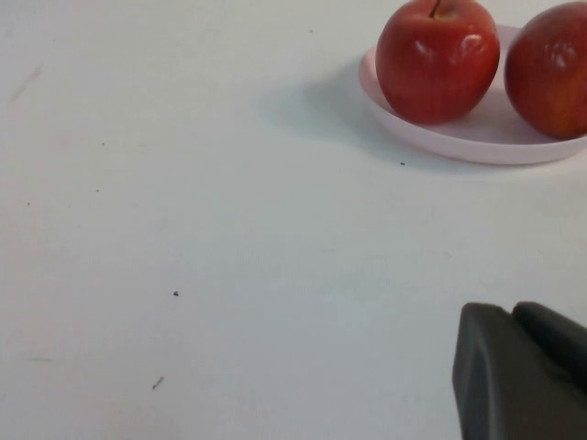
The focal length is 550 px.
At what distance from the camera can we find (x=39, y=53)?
20.27 inches

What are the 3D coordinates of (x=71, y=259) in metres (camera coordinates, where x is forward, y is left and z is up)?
(0.308, 0.121, -0.018)

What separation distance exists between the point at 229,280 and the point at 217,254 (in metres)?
0.022

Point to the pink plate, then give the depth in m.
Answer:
(431,137), 0.353 m

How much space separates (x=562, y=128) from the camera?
1.131 ft

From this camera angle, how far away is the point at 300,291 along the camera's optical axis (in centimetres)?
28.3

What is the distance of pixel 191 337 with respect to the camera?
0.866ft

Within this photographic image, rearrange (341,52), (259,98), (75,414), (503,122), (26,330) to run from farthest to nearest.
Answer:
(341,52), (259,98), (503,122), (26,330), (75,414)

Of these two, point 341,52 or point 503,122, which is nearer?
point 503,122

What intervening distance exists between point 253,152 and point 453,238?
0.148m

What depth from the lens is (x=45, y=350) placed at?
0.263 meters

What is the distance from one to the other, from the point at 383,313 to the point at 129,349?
0.400 ft

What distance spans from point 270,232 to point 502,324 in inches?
8.82

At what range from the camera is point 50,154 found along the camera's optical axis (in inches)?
15.30

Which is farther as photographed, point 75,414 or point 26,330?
point 26,330

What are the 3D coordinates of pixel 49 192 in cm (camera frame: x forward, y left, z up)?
(35.6, 15.3, 2.3)

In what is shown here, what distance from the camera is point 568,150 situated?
0.343m

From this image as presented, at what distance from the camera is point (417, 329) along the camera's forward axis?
0.859ft
